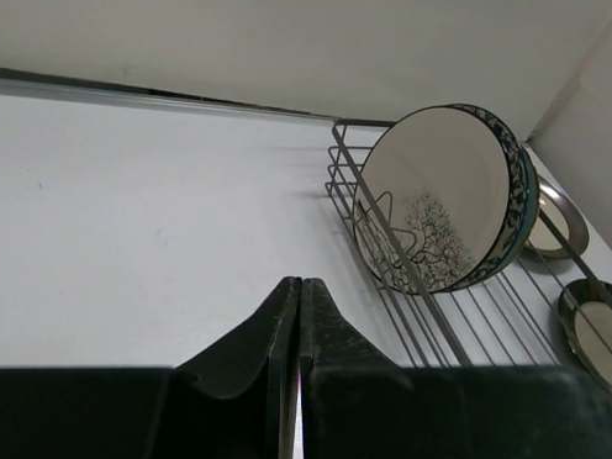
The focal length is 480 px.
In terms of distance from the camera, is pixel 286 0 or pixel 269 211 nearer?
pixel 269 211

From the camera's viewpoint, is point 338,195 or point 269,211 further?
point 338,195

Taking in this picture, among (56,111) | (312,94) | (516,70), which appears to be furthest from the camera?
(516,70)

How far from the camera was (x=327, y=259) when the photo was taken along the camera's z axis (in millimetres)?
578

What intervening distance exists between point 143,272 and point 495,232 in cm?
34.6

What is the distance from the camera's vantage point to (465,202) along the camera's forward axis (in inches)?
19.46

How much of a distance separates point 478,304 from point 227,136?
403 mm

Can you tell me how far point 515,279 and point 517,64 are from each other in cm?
41.3

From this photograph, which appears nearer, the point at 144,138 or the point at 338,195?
the point at 144,138

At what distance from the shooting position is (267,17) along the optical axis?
2.163 feet

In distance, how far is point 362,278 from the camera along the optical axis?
57.6 cm

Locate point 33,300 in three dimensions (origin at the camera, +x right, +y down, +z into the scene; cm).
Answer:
(-23.9, 6.2, 42.7)

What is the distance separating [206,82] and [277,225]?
26.6 cm

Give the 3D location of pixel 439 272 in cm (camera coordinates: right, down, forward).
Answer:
(13.9, 4.4, 49.8)

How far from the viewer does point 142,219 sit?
52.7cm

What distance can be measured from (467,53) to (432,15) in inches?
4.34

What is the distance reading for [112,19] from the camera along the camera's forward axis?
60.6 centimetres

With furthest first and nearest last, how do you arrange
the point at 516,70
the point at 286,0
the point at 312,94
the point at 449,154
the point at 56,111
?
1. the point at 516,70
2. the point at 312,94
3. the point at 286,0
4. the point at 56,111
5. the point at 449,154

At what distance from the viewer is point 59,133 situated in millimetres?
572

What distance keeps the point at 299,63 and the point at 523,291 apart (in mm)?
463

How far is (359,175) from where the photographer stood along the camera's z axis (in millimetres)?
579

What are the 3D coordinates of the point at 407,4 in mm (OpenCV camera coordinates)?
(149, -329, 699)

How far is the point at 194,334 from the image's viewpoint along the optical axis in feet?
1.496
